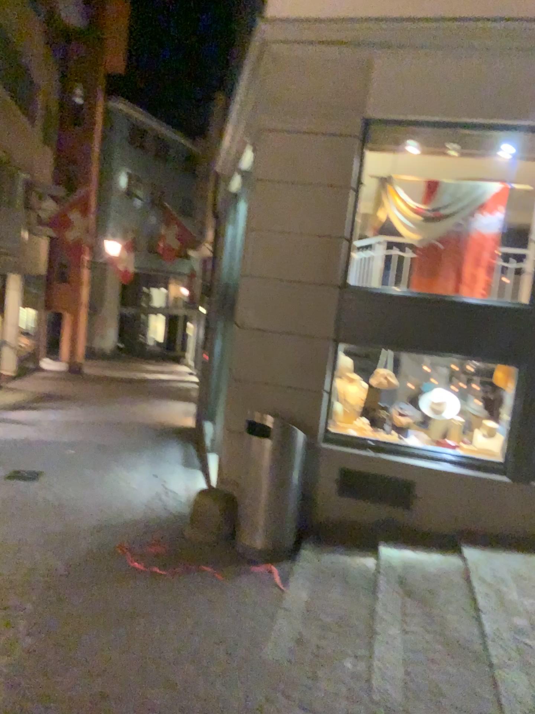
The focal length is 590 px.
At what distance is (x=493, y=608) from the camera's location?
3.77m

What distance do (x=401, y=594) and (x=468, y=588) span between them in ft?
1.60

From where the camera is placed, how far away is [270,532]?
473 cm

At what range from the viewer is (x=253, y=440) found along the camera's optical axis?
16.0ft

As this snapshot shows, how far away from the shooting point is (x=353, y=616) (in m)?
3.71

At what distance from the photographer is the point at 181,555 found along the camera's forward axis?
464 cm

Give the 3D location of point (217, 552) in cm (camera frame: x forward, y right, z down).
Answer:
(472, -39, 162)

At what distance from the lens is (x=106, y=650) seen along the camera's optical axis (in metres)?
3.24

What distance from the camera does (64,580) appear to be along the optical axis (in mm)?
4117

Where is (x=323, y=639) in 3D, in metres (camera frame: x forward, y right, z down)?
(3.41, 0.33, 1.67)

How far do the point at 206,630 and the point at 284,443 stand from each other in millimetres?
1633

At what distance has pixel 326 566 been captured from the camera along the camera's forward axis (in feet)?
15.0

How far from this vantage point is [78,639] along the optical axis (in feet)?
11.0

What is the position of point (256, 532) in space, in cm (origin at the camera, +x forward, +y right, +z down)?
(474, -8, 147)
